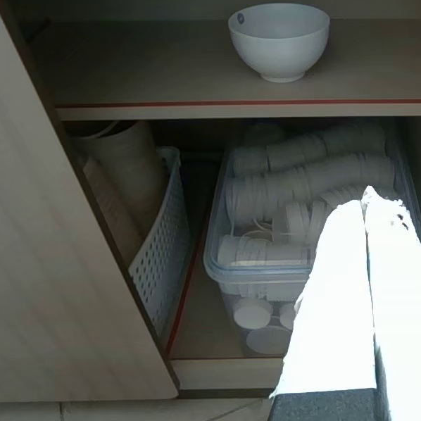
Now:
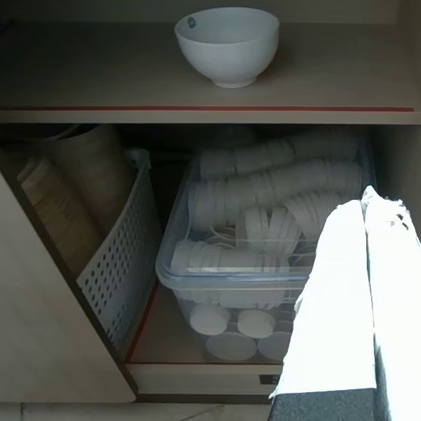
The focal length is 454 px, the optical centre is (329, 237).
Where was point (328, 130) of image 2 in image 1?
[357, 125]
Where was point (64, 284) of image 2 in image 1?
[121, 278]
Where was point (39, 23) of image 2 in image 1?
[75, 23]
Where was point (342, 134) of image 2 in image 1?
[371, 129]
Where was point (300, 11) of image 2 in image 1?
[335, 8]
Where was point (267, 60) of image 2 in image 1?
[318, 54]
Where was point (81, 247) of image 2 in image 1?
[125, 244]
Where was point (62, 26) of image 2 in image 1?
[98, 26]
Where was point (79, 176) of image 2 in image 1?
[118, 174]
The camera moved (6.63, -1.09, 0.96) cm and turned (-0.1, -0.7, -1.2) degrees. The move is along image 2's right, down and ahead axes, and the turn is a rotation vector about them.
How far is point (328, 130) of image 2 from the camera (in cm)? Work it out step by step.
Same point in image 1: (357, 125)
Lens distortion: small
With the camera's turn undone = (357, 125) rotated by (0.1, 0.7, 1.2) degrees = (365, 125)
Disparity in x = 365 − 328 = 37 px
Pixels from centre = 365 − 329 = 36 px
Depth = (focal length × move right − pixels from centre × move ahead) / disparity = (454 × 6.63 − 36 × 0.96) / 37 = (3010.02 − 34.56) / 37 = 2975.46 / 37 = 80.4 cm
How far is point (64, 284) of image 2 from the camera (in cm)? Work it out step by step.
Same point in image 1: (121, 278)
Lens distortion: small
With the camera's turn undone = (121, 278) rotated by (0.1, 0.7, 1.2) degrees = (127, 273)
Disparity in x = 127 − 64 = 63 px
Pixels from centre = 127 − 329 = -202 px
Depth = (focal length × move right − pixels from centre × move ahead) / disparity = (454 × 6.63 − (-202) × 0.96) / 63 = (3010.02 − (-193.92)) / 63 = 3203.94 / 63 = 50.9 cm
